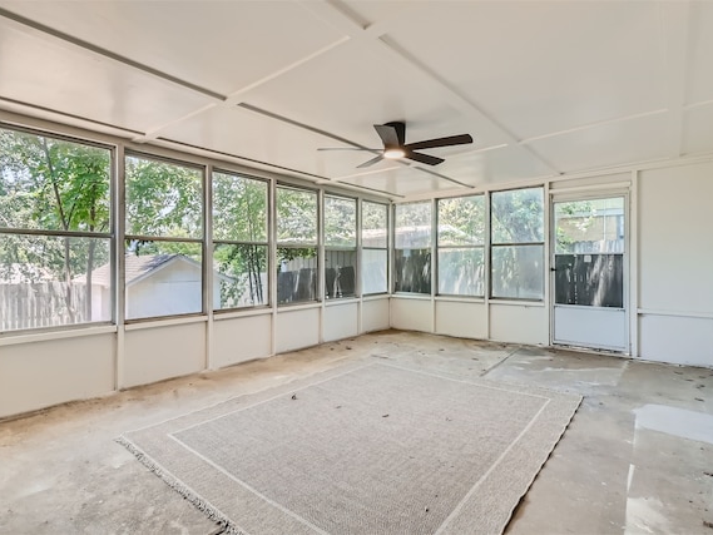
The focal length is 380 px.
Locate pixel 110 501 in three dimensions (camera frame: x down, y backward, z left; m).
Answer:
(1.35, -2.18, 1.41)

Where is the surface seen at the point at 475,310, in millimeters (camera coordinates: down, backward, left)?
(755, -6841, -2100)

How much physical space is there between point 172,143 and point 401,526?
4115 millimetres

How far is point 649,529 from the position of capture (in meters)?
2.02

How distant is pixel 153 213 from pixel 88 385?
1899 millimetres

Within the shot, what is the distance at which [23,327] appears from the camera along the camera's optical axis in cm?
341

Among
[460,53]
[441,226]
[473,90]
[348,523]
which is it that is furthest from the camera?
[441,226]

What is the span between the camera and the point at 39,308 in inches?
138

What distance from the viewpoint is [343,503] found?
2206 mm

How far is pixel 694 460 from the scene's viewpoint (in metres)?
2.69

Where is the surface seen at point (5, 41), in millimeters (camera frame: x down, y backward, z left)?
(-1328, -2215, 2067)

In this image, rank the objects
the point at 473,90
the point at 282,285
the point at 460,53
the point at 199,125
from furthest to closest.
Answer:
1. the point at 282,285
2. the point at 199,125
3. the point at 473,90
4. the point at 460,53

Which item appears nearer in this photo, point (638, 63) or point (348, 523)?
point (348, 523)

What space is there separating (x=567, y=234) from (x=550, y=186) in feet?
2.63

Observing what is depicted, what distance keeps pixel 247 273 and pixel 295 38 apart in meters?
3.56

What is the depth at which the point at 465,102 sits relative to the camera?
10.3ft

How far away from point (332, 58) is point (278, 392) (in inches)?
124

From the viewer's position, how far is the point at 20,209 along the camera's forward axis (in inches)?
133

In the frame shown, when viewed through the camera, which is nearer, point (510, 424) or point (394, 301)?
point (510, 424)

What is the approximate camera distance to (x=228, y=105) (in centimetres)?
315

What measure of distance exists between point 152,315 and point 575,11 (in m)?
4.54

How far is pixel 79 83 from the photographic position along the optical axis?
275 centimetres

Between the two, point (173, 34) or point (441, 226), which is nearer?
point (173, 34)
